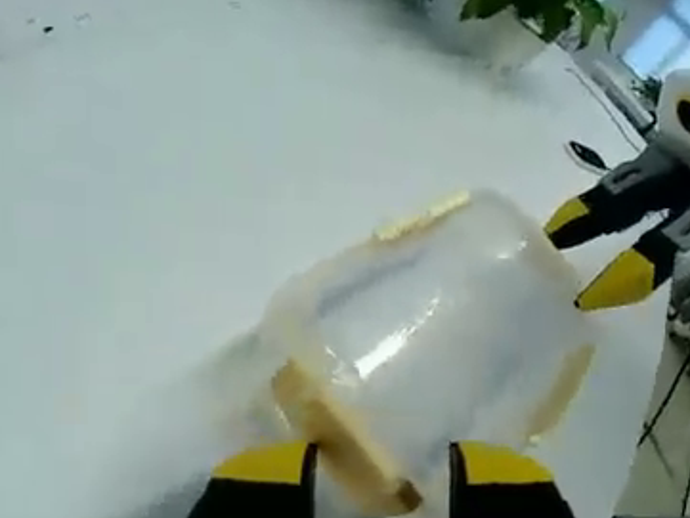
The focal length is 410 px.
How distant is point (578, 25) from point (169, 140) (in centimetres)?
58.9

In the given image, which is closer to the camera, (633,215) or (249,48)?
(633,215)

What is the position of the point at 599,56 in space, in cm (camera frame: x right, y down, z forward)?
(315.5, -259.6, 388.8)

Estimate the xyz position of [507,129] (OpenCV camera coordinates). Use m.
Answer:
(0.215, -0.175, 0.490)

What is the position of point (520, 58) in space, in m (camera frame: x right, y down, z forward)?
(0.266, -0.313, 0.527)

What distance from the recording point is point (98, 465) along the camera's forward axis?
0.130 meters

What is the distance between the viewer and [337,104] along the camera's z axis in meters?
0.336

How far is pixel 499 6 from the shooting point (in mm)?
464

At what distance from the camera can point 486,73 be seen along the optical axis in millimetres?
588

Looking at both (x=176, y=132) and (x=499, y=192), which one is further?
(x=499, y=192)

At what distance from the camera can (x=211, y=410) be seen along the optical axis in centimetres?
16.7

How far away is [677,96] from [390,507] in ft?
0.868

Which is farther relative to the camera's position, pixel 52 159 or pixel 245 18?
pixel 245 18

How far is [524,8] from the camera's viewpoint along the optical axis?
0.473 metres

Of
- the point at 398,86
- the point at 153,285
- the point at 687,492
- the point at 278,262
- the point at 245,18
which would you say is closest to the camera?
the point at 153,285

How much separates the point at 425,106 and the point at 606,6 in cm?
38.4

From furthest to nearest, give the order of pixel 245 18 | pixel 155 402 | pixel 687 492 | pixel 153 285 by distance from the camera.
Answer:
pixel 687 492 → pixel 245 18 → pixel 153 285 → pixel 155 402

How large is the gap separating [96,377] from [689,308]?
3.397 m

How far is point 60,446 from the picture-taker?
125mm

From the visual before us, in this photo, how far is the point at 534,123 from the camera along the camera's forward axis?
564 millimetres

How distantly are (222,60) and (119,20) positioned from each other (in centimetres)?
11.5

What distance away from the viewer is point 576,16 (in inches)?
17.75

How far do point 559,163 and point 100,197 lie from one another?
0.567 meters
